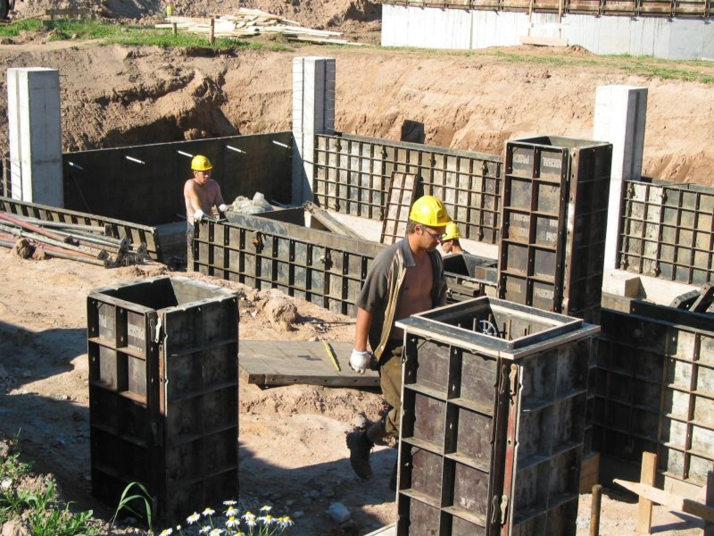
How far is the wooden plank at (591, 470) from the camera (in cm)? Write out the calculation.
Opposite edges: (591, 452), (588, 493)
True span ≈ 37.9 cm
Span in pixels = √((591 - 588)² + (493 - 452)²) = 41 px
Focal length ≈ 1060 px
Distance = focal length · true span / span in pixels = 1060 · 37.9 / 41 = 979.9 cm
